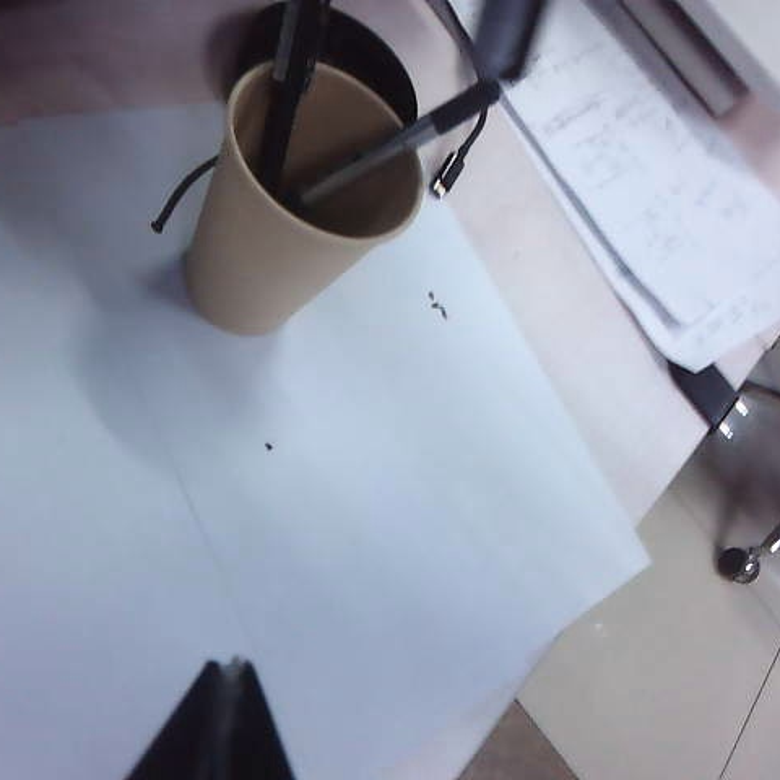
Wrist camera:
For the fingertips to be even with the cup, the arm must advance 18.7 cm.
The forward offset of the paper sheet at (98,528) from the gripper's fingertips along the gripper's pointing direction is 14.4 cm.
Seen from the wrist camera, the paper sheet at (98,528) is offset from the fingertips by 6.7 cm to the left.
